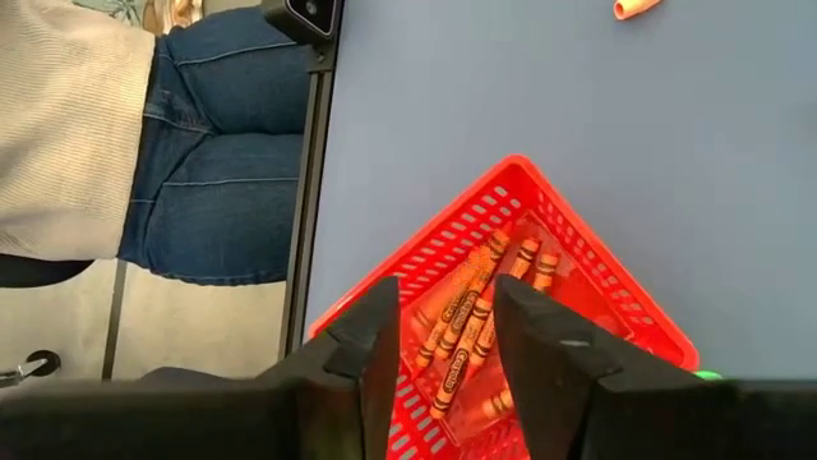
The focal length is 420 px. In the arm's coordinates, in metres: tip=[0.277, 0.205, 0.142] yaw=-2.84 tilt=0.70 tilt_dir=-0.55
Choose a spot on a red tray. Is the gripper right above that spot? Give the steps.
Red tray: at (575, 294)
Where the gripper would land: (549, 292)
Offset right in the image ≈ 0.013 m
Offset up in the image ≈ -0.001 m
Image right, in the arm's axes = (cos(yaw), sin(yaw)) = (cos(-2.84), sin(-2.84)) = (-0.955, -0.297)
Image up, in the arm's axes = (-sin(yaw), cos(yaw)) = (0.297, -0.955)
Move = offset right × image right + offset up × image up = 0.013 × (-0.955, -0.297) + (-0.001) × (0.297, -0.955) = (-0.013, -0.003) m
Goal = tip + move = (0.277, 0.205) + (-0.013, -0.003) = (0.264, 0.202) m
Length of the move = √((-0.013)² + (-0.003)²) = 0.013 m
Lined up (within 0.02 m)? 0.013 < 0.02, so yes
